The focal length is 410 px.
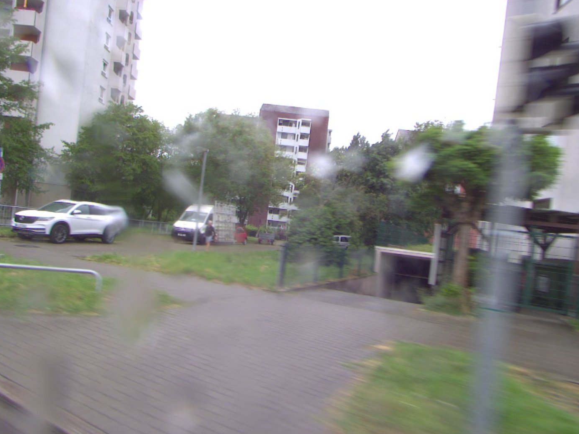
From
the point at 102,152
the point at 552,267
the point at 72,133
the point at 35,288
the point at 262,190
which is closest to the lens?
the point at 35,288

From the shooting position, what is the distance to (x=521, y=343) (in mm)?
6833

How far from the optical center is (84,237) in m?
17.4

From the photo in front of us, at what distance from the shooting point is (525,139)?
116 inches

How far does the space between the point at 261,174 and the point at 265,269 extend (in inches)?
821

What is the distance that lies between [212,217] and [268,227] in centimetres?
5116

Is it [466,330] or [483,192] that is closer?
[466,330]

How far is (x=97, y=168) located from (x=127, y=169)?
2740mm

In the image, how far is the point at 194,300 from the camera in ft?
24.1

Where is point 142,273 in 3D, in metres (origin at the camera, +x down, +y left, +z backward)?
(1.37, 3.71, -10.27)

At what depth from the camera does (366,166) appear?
4213cm

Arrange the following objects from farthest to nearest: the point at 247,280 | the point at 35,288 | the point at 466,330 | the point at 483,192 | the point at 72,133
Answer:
the point at 72,133 > the point at 483,192 > the point at 247,280 > the point at 466,330 > the point at 35,288

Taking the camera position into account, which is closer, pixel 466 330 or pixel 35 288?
pixel 35 288

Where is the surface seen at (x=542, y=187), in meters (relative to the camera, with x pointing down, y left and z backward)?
(-0.59, -5.33, -8.90)

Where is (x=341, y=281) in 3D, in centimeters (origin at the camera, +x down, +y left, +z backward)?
(213, -179, -1416)

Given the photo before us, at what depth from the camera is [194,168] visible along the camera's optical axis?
34.9m

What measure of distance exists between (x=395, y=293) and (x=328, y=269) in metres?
9.64

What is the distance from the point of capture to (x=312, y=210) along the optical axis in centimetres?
1988

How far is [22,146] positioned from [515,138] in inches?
1224

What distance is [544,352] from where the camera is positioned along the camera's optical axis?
6.25 metres

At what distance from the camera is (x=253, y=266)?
14.6 metres

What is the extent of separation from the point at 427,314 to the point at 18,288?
24.7ft
